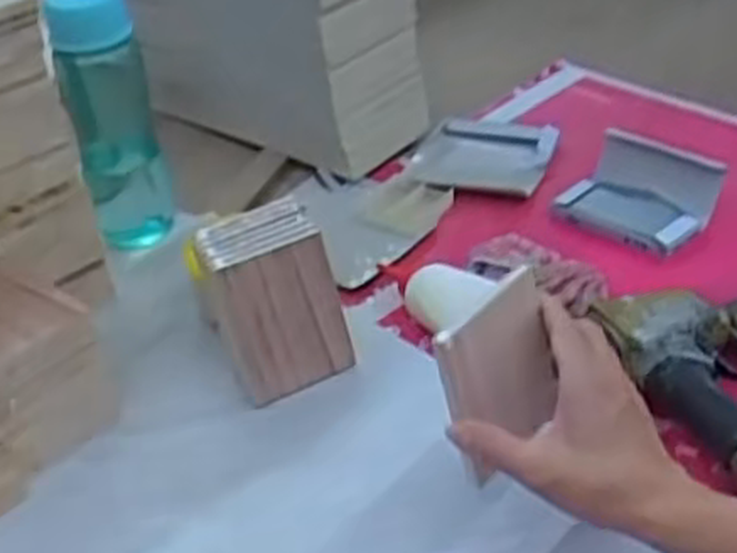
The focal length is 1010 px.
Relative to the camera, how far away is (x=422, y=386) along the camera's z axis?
2.475ft

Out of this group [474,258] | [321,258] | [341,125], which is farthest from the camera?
[341,125]

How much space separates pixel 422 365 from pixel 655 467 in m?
0.26

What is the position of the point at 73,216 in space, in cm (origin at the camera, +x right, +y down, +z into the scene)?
(-23.8, -4.8, 80.7)

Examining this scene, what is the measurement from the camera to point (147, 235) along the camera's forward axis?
944 millimetres

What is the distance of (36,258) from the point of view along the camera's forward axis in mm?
802

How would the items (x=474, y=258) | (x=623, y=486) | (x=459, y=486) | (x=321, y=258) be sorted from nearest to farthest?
1. (x=623, y=486)
2. (x=459, y=486)
3. (x=321, y=258)
4. (x=474, y=258)

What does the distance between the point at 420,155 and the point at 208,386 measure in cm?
39.1

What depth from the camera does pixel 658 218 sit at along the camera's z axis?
0.92m

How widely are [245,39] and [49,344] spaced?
49.1 centimetres

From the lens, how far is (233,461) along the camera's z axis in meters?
0.72

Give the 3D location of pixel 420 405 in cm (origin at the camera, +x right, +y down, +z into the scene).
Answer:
(3.8, 9.4, 73.9)

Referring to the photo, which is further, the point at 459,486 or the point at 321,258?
the point at 321,258

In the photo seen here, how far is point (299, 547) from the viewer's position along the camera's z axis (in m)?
0.65

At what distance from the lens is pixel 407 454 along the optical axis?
27.83 inches

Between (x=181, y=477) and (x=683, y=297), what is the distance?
1.264 feet

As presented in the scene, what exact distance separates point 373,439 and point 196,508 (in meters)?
0.13

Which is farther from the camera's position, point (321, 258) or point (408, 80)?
point (408, 80)

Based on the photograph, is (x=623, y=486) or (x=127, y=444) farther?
(x=127, y=444)

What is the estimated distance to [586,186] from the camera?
973mm

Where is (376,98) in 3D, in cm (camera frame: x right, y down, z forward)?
(0.8, -18.1, 103.2)

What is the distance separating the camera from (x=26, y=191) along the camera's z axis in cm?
76.1

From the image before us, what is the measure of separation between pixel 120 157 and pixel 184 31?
24.1 centimetres
